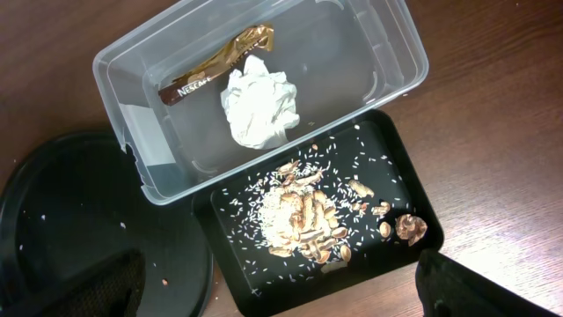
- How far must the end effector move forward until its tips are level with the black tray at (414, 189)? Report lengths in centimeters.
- 23.6 centimeters
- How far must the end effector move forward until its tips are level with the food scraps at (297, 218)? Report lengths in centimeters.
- 24.4 centimeters
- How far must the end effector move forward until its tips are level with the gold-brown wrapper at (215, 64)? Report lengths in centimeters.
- 32.1 centimeters
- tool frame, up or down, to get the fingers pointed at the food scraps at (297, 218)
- Down
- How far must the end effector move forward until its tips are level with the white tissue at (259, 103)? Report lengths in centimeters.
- 26.4 centimeters
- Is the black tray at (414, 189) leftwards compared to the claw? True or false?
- False
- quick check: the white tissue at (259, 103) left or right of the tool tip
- Left
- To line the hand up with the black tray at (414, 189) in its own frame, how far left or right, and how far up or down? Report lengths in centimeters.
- Right by 16.8 centimeters, then down by 11.2 centimeters
